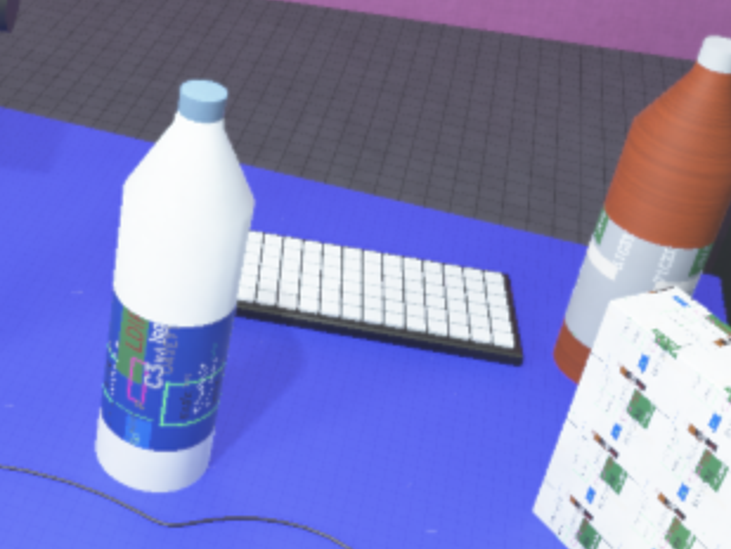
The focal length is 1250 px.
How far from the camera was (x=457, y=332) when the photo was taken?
3.757 feet

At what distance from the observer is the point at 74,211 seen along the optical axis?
121.0 cm

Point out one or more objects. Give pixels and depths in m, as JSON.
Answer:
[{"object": "bottle", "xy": [663, 199], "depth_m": 1.037}]

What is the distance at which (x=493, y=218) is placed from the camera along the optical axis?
2.72 m

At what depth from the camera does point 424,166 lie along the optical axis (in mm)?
2851

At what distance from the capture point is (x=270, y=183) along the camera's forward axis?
4.364 ft

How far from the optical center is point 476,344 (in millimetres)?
1141

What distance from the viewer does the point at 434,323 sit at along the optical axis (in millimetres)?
1150
